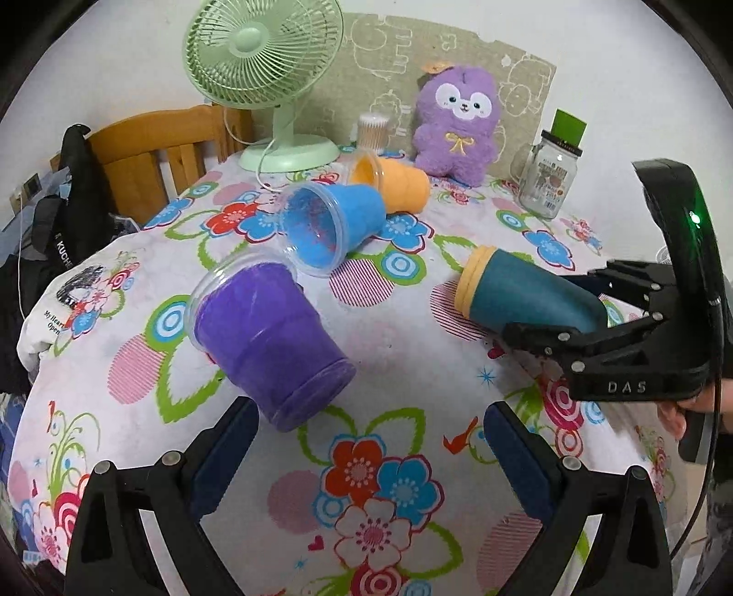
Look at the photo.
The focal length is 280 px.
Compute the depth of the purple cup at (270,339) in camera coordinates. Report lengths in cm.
11.7
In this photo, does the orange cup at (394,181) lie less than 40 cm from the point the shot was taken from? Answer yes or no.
Yes
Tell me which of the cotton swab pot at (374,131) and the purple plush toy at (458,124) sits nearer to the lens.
purple plush toy
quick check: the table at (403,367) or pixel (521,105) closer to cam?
table at (403,367)
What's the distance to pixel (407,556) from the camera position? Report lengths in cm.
11.1
